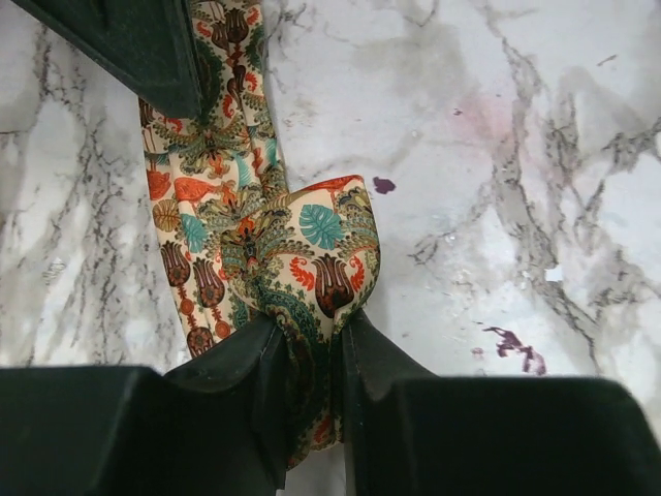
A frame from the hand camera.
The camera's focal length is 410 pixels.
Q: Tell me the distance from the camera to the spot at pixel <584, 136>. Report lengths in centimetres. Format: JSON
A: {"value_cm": 17.5}
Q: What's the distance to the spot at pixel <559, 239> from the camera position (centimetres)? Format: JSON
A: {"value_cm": 16.1}
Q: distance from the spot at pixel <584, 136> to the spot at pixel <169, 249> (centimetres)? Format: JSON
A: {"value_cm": 18.2}
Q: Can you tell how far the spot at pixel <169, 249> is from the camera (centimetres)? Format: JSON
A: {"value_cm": 16.1}
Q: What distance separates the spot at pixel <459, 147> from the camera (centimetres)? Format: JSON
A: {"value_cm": 17.6}
